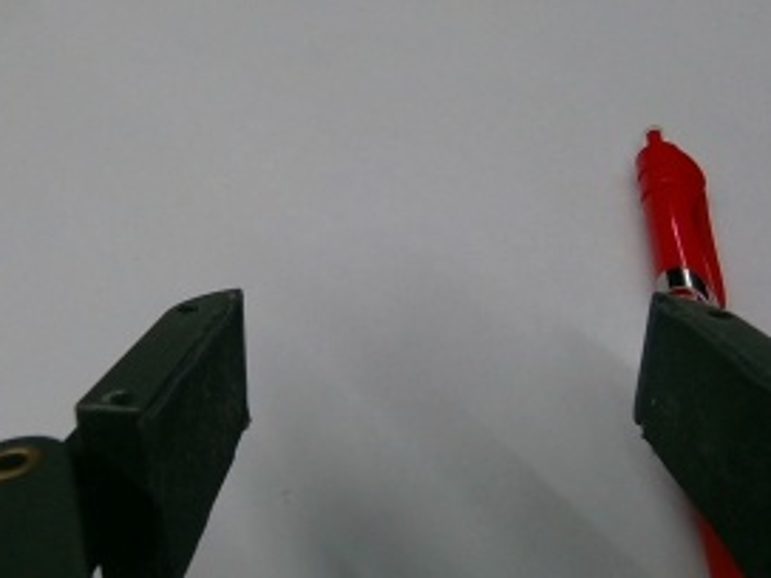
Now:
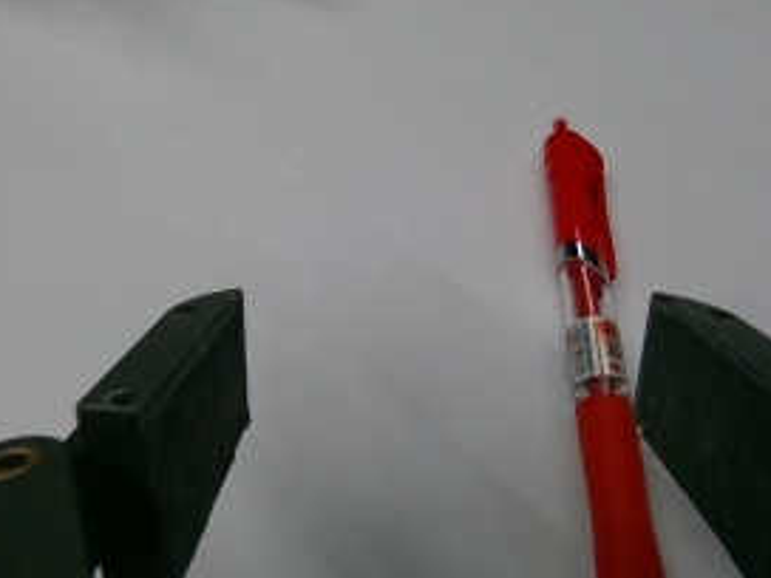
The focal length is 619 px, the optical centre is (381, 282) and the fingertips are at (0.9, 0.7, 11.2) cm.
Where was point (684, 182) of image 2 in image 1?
out of view
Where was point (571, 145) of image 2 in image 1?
[668, 159]
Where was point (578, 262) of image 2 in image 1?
[685, 292]
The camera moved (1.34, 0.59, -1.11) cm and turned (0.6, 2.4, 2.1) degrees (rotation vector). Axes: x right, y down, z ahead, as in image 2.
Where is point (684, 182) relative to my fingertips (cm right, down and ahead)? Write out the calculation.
Match in image 1: out of view, so can't triangulate
Depth by eye ≈ 17.6 cm
Right of the camera = (x - centre x) * depth / focal length = (684 - 381) * 17.6 / 619 = 8.6 cm
Down from the camera = (y - centre y) * depth / focal length = (182 - 282) * 17.6 / 619 = -2.8 cm
From the fingertips = (right, down, depth) - fingertips = (8.6, -2.8, 17.6) - (0.9, 0.7, 11.2) = (7.7, -3.5, 6.4) cm
Between the fingers? no
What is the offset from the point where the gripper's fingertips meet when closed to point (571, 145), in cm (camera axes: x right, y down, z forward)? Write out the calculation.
Match in image 1: (668, 159)
Lens distortion: small
Without the rotation = (668, 159) rotated by (-0.6, -2.4, -2.1) degrees = (632, 158)
Disparity in x = 632 - 571 = 61 px
Pixels from centre = 632 - 381 = 251 px
Depth = (focal length * move right - pixels from centre * move ahead) / disparity = (619 * 1.34 - 251 * (-1.11)) / 61 = (829.46 - (-278.61)) / 61 = 1108.07 / 61 = 18.2 cm
Right of the camera = (x - centre x) * depth / focal length = (571 - 381) * 18.2 / 619 = 5.6 cm
Down from the camera = (y - centre y) * depth / focal length = (145 - 282) * 18.2 / 619 = -4.0 cm
From the fingertips = (right, down, depth) - fingertips = (5.6, -4.0, 18.2) - (0.9, 0.7, 11.2) = (4.7, -4.7, 7.0) cm
Between the fingers? no
